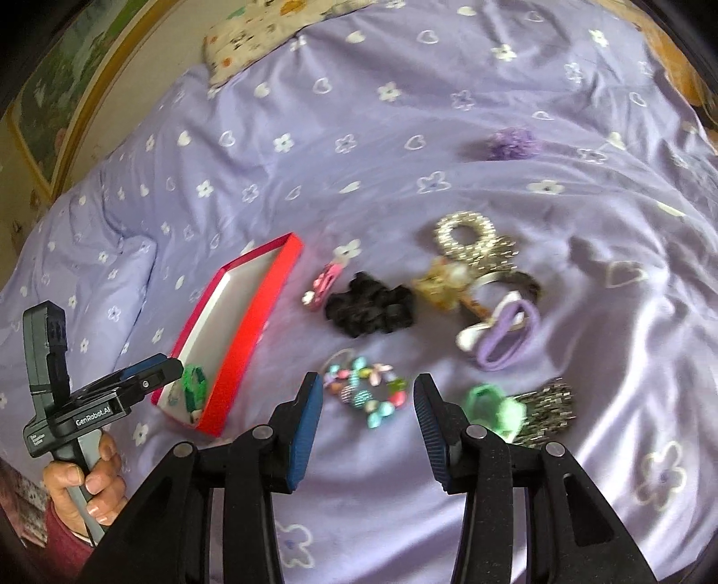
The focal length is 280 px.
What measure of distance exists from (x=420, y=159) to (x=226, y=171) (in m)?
0.450

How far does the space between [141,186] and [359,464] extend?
0.901 metres

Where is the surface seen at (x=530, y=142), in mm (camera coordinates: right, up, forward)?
(213, 213, 259)

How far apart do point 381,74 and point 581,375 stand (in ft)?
1.857

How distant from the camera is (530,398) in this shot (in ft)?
0.446

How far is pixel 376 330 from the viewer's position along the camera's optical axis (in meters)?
0.226

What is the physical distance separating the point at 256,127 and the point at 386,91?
0.944 ft

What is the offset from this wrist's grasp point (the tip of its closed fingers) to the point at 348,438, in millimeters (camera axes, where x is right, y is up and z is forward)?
(-12, -50, 41)

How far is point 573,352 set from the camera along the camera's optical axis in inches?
5.25

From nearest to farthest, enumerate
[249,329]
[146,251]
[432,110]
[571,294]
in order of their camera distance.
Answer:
[571,294] < [249,329] < [432,110] < [146,251]

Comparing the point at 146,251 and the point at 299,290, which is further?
the point at 146,251

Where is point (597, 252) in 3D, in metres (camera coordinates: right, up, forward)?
(0.192, 0.047, 0.165)

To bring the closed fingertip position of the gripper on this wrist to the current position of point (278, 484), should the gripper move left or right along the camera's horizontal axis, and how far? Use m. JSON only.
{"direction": "left", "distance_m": 0.026}

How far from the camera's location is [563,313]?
0.154m

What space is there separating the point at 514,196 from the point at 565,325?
5.96 inches

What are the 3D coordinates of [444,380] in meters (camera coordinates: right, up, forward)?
(0.052, -0.047, 0.171)

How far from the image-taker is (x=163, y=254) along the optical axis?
0.683 metres

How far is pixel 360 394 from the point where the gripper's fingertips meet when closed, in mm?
63

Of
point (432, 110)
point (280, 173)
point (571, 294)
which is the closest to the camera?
point (571, 294)

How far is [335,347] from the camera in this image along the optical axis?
0.241m

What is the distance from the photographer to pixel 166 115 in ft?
1.450

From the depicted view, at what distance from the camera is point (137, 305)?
2.077 ft

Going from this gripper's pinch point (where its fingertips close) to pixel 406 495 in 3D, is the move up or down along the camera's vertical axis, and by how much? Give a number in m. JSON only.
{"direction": "down", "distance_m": 0.065}

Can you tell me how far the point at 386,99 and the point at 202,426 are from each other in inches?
23.25

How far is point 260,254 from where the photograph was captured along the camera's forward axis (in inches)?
16.91

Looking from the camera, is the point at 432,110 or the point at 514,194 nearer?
the point at 514,194

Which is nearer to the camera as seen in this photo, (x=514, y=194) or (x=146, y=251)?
(x=514, y=194)
